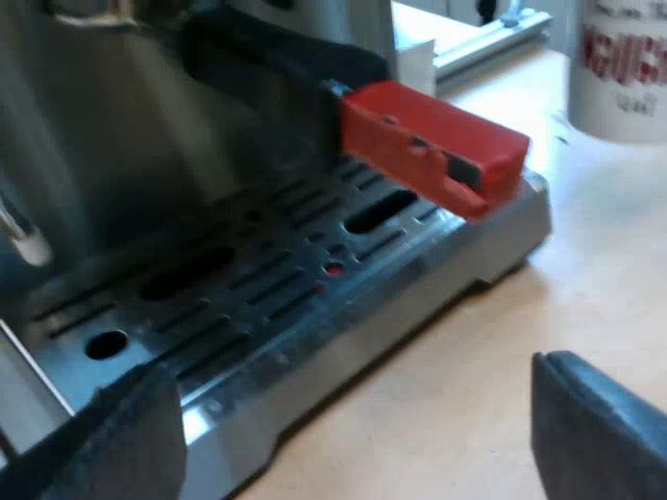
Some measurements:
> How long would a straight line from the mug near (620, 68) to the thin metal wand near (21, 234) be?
It's about 31.3cm.
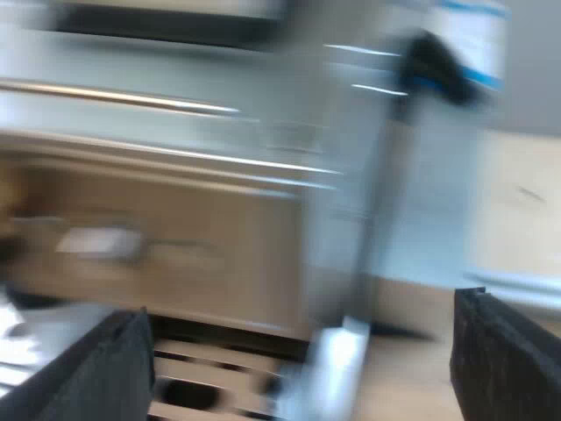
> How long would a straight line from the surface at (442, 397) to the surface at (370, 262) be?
It's about 12.5cm.
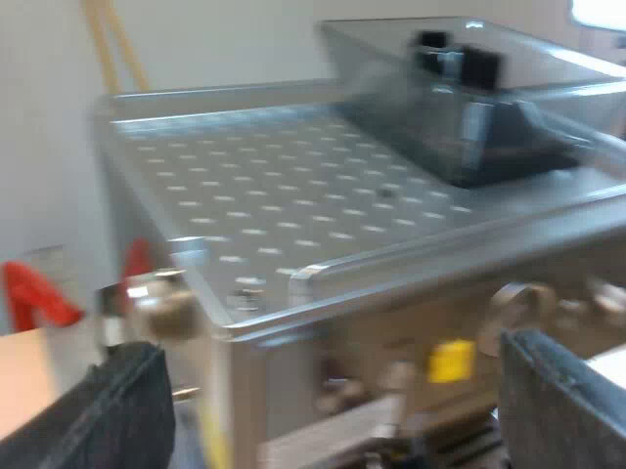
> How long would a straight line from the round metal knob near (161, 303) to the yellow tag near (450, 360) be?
It's about 13.5cm.
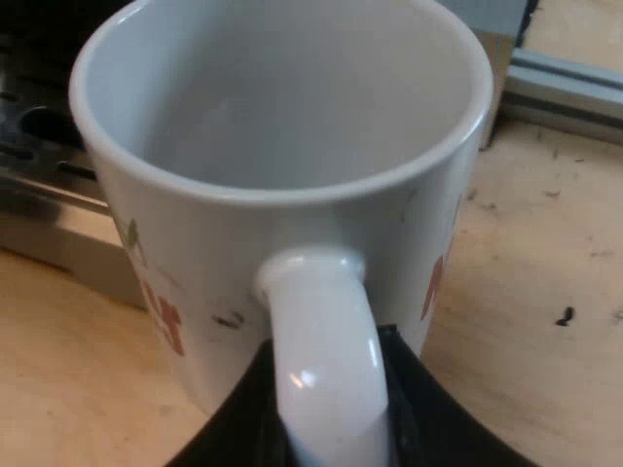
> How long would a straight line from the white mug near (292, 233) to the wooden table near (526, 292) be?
It's about 23.3cm.
